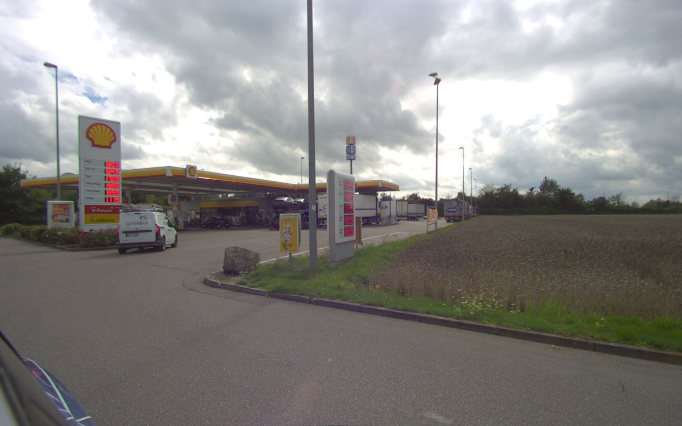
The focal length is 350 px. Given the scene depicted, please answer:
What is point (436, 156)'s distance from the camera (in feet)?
94.7

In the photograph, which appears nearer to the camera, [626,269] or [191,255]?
[626,269]

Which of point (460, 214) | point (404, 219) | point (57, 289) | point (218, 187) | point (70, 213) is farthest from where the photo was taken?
point (404, 219)

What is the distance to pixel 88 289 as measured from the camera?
7603 millimetres

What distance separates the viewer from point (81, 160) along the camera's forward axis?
1967 centimetres

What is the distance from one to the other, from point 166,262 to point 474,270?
10016 mm

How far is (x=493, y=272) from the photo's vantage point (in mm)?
7336

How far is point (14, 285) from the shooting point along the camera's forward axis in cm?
820

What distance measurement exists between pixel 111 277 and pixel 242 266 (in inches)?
137

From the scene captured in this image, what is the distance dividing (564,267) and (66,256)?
18892mm

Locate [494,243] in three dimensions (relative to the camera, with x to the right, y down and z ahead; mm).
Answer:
(5417, 1050, 12094)

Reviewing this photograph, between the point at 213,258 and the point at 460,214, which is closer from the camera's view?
the point at 213,258

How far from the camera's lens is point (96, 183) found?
66.3 ft

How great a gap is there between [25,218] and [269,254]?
61913 millimetres

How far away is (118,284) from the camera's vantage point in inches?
322

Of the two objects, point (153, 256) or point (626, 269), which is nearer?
point (626, 269)

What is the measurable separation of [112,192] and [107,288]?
15499mm

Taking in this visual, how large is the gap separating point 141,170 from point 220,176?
23.6ft

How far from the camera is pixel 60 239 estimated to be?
2135cm

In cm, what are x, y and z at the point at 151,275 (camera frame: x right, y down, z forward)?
(-498, 167, 958)

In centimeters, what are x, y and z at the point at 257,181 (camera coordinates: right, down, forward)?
(-933, -356, 4228)

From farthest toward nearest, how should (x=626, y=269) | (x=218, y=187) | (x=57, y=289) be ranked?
(x=218, y=187), (x=57, y=289), (x=626, y=269)

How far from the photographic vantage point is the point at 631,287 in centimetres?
528
